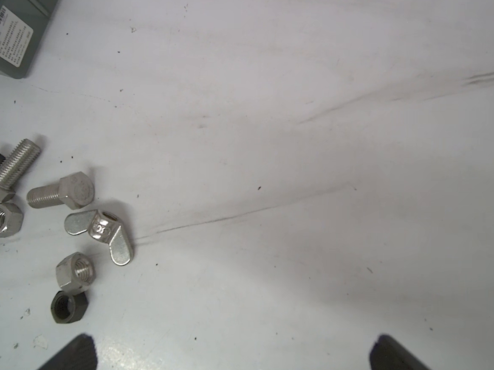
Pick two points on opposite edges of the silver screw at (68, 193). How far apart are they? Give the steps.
Physical size ~ 5.1 cm
Edge pixels: (32, 207), (93, 184)
Apparent size = sqrt((93 - 32)**2 + (207 - 184)**2) = 65 px
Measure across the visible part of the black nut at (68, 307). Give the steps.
Physical size ~ 2.5 cm
Edge pixels: (50, 306), (86, 309)
Apparent size = sqrt((86 - 50)**2 + (309 - 306)**2) = 36 px
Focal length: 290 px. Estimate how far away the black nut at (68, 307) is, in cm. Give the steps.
Distance from the camera = focal length * physical size / apparent size = 290 * 2.5 / 36 = 20.1 cm
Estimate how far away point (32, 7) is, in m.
0.244
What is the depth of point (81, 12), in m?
0.263
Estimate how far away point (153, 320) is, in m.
0.195
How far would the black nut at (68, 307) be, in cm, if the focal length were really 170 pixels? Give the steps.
Distance from the camera = focal length * physical size / apparent size = 170 * 2.5 / 36 = 11.8 cm
